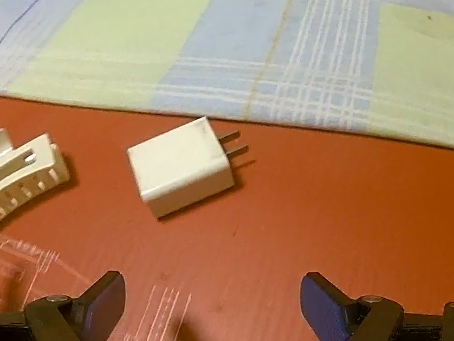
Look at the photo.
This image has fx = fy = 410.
From the image, the width of the white plug adapter is estimated at 5.2 centimeters.
The distance between the lens and the white plug adapter is 22.1 centimeters.
